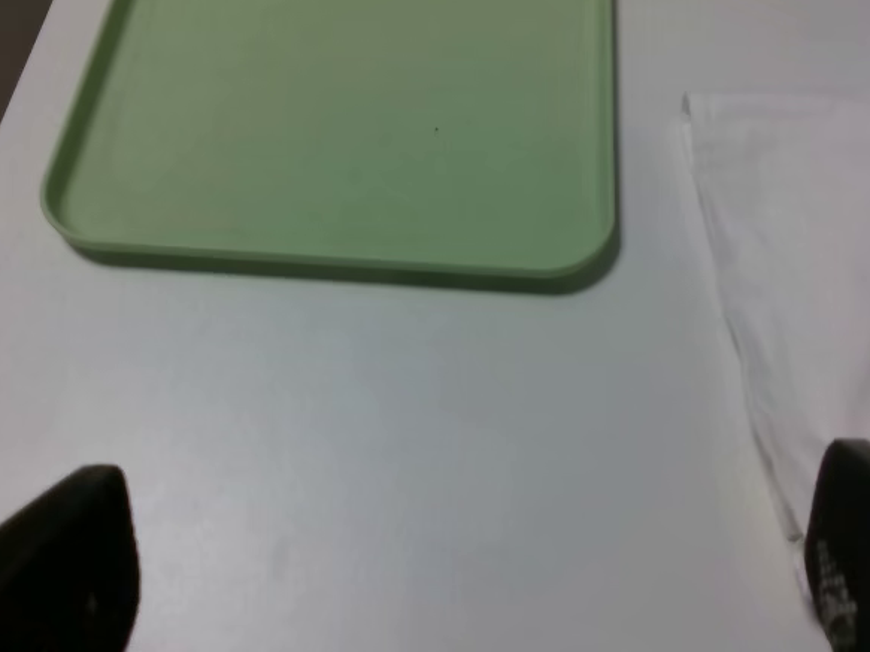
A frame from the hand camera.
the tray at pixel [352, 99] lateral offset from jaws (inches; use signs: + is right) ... -1.5
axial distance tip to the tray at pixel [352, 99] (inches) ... 12.1
